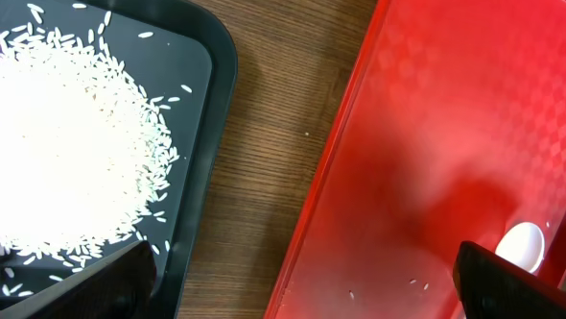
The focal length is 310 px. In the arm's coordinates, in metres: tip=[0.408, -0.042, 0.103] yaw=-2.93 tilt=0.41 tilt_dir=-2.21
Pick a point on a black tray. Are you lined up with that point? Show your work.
Black tray: at (186, 56)
Where the gripper would land: (251, 167)
Gap right in the picture ≈ -0.036 m
Gap up in the picture ≈ 0.068 m
Picture right, in the arm's axes = (cos(yaw), sin(yaw)) = (cos(-2.93), sin(-2.93)) = (-0.978, -0.210)
Picture up, in the arm's axes = (-sin(yaw), cos(yaw)) = (0.210, -0.978)
Move = gap right × picture right + gap up × picture up = -0.036 × (-0.978, -0.210) + 0.068 × (0.210, -0.978) = (0.049, -0.059) m
New position = tip + move = (0.408, -0.042) + (0.049, -0.059) = (0.457, -0.101) m
Length of the move = √(0.049² + (-0.059)²) = 0.077 m
Lined up (within 0.02 m)? 0.077 ≥ 0.02, so no
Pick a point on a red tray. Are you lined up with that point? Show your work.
Red tray: at (467, 154)
Where the gripper would land: (251, 167)
Gap right in the picture ≈ 0.176 m
Gap up in the picture ≈ -0.001 m
Picture right, in the arm's axes = (cos(yaw), sin(yaw)) = (cos(-2.93), sin(-2.93)) = (-0.978, -0.210)
Picture up, in the arm's axes = (-sin(yaw), cos(yaw)) = (0.210, -0.978)
Move = gap right × picture right + gap up × picture up = 0.176 × (-0.978, -0.210) + (-0.001) × (0.210, -0.978) = (-0.172, -0.036) m
New position = tip + move = (0.408, -0.042) + (-0.172, -0.036) = (0.236, -0.078) m
Length of the move = √((-0.172)² + (-0.036)²) = 0.176 m
Lined up (within 0.02 m)? 0.176 ≥ 0.02, so no
